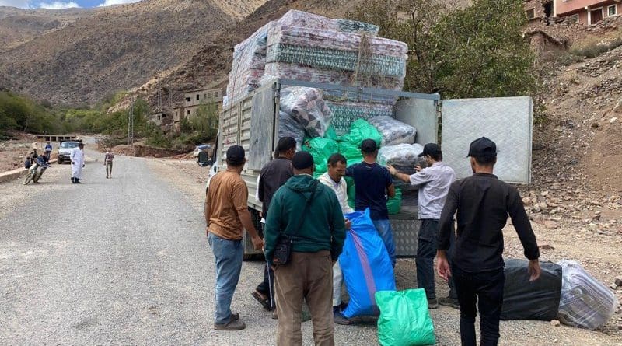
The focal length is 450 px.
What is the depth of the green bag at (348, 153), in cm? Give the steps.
Edge pixels: (341, 141), (349, 165)
Actual span ≈ 29.5 cm
Span in the image = sqrt((349 - 341)^2 + (165 - 141)^2) = 25 px
Depth = focal length * actual span / span in the image = 450 * 29.5 / 25 = 531.0 cm
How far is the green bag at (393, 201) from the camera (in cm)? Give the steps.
Edge pixels: (395, 189), (395, 214)
Actual span ≈ 29.6 cm
Span in the image = 214 - 189 = 25 px
Depth = focal length * actual span / span in the image = 450 * 29.6 / 25 = 532.8 cm
